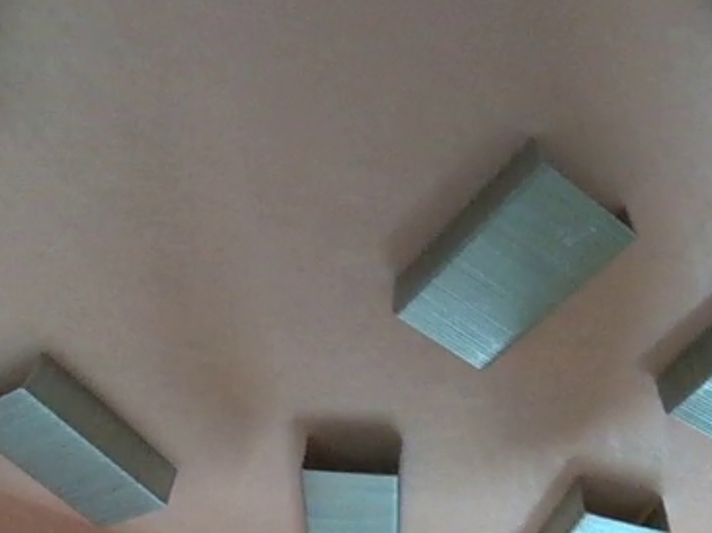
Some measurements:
The real width of the staples at (515, 254) is roughly 1.4 cm.
